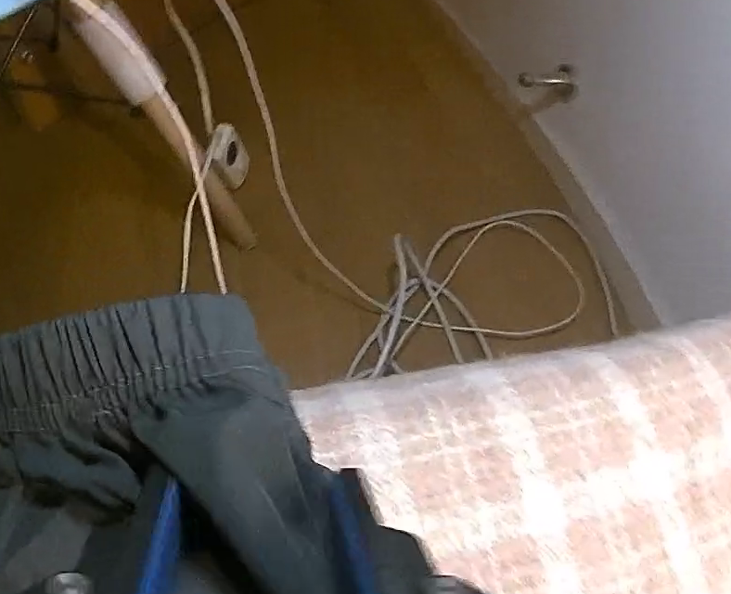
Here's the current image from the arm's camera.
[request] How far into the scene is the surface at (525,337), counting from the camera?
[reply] roughly 64.6cm
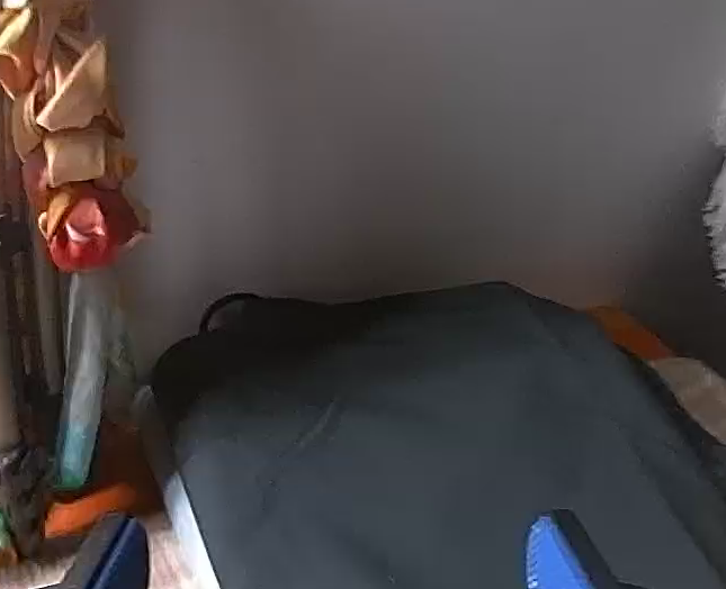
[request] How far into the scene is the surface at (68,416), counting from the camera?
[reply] roughly 28.4cm
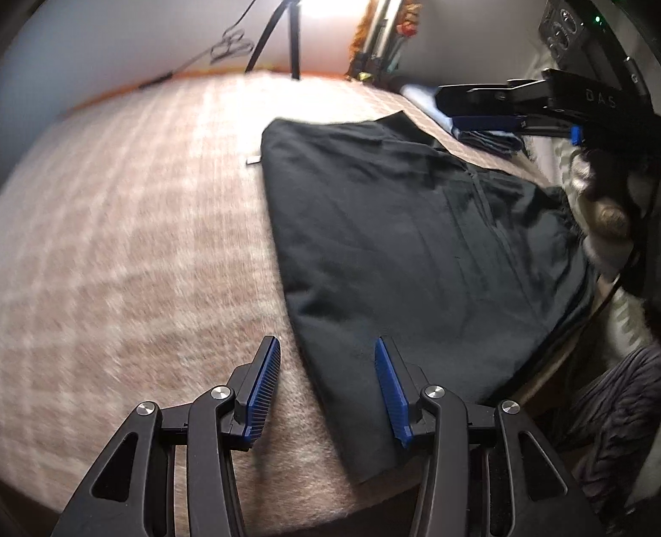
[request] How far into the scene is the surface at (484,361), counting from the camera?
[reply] roughly 12.6cm
